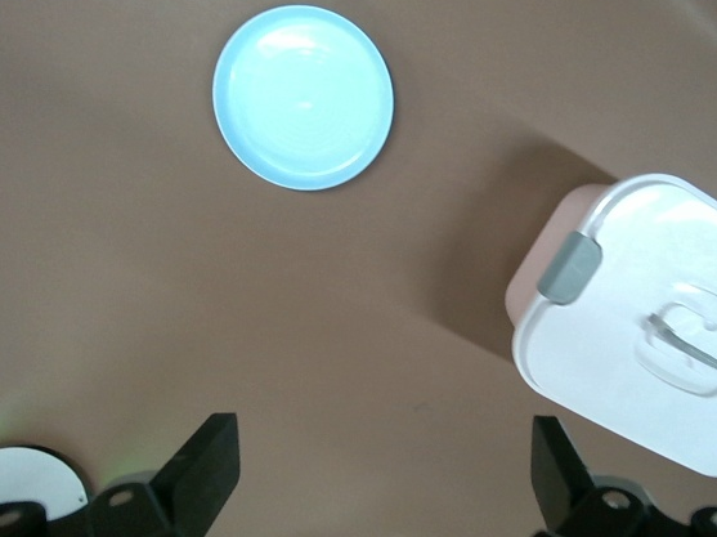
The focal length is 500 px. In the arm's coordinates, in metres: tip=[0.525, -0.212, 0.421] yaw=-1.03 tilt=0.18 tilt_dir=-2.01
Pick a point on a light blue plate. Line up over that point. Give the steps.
Light blue plate: at (301, 90)
Going straight down, the gripper lands at: (369, 223)
Gap right in the picture ~ -0.066 m
Gap up in the picture ~ 0.148 m
Picture right, in the arm's axes = (cos(yaw), sin(yaw)) = (cos(-1.03), sin(-1.03)) = (0.515, -0.857)
Picture up, in the arm's axes = (-sin(yaw), cos(yaw)) = (0.857, 0.515)
Move = gap right * picture right + gap up * picture up = -0.066 * (0.515, -0.857) + 0.148 * (0.857, 0.515) = (0.093, 0.133) m
New position = tip + move = (0.525, -0.212) + (0.093, 0.133) = (0.618, -0.079) m
Length of the move = sqrt(0.093**2 + 0.133**2) = 0.162 m
Lined up before the move (within 0.02 m)? 0.162 >= 0.02, so no
